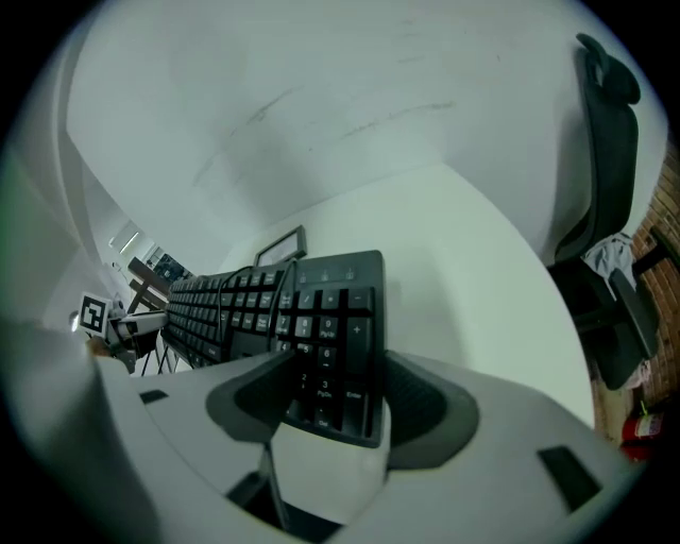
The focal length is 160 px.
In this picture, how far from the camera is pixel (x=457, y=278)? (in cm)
16.3 centimeters
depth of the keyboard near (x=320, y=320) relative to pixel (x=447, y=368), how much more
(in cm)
3.8 centimeters
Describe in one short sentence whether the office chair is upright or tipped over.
The office chair is upright.
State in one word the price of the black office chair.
Unknown
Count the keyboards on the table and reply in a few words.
Just one keyboard
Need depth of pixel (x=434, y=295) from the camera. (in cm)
16.6 centimeters
